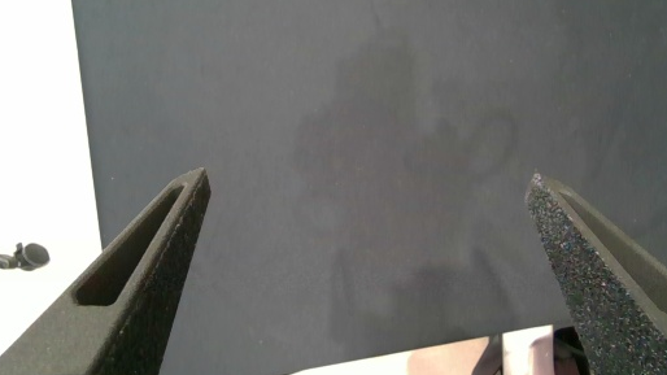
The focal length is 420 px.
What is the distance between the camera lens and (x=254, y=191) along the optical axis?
34.9 cm

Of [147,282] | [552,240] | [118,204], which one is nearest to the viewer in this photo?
[147,282]

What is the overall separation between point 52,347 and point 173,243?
1.26 inches

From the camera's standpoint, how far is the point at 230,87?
0.366 metres

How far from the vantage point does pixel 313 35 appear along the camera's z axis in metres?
0.356

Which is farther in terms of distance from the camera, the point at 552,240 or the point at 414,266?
the point at 414,266

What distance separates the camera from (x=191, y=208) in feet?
0.348

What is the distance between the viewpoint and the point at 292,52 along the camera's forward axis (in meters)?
0.358

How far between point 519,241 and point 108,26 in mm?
409

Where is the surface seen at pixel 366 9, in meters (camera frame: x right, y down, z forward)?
(0.027, -0.146, 0.349)

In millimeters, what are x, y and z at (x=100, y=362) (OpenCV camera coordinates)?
(-37, 28, 65)

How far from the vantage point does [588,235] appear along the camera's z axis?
0.312 feet

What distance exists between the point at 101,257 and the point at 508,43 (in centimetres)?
32.1

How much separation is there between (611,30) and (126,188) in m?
0.410

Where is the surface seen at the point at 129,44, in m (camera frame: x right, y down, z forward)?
(-0.190, -0.133, 0.393)

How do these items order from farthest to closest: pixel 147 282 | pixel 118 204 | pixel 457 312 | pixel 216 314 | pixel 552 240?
pixel 118 204
pixel 216 314
pixel 457 312
pixel 552 240
pixel 147 282

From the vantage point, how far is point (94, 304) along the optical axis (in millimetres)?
79

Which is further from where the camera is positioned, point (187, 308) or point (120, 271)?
point (187, 308)

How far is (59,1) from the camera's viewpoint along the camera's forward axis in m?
0.415

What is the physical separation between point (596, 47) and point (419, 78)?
0.420 ft

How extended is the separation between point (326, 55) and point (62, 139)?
0.853 feet

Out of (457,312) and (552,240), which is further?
(457,312)

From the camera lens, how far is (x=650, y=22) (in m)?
0.302
